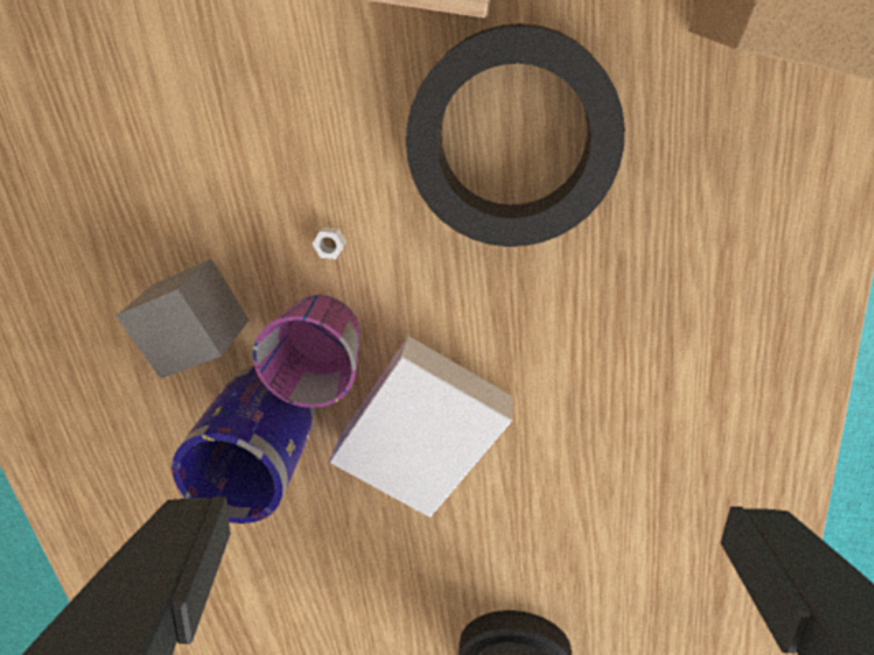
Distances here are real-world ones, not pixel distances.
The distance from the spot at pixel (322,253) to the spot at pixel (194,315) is 8.1 cm.
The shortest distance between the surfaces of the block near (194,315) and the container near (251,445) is 2.8 cm.
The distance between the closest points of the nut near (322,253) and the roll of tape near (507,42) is 5.9 cm.
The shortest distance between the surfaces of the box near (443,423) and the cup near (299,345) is 1.9 cm.
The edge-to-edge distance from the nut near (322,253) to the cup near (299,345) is 2.7 cm.
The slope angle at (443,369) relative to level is 90°.
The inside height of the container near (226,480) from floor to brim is 7.2 cm.
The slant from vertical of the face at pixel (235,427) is 0°.
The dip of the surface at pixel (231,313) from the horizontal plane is 90°.
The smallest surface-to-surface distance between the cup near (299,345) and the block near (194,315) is 1.8 cm.
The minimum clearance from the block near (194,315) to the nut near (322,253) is 6.8 cm.
